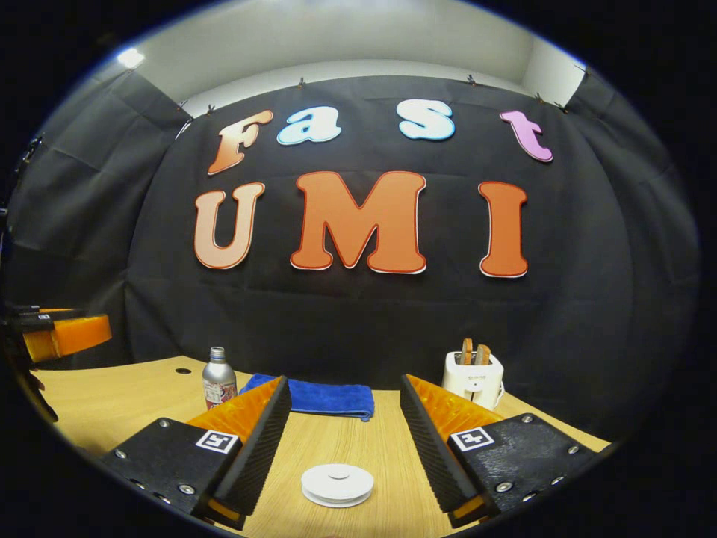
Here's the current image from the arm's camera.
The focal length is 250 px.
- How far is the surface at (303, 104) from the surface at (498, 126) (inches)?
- Approximately 29.2 in.
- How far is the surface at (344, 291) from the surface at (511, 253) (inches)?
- Approximately 18.7 in.
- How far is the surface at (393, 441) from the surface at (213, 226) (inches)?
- Approximately 33.8 in.
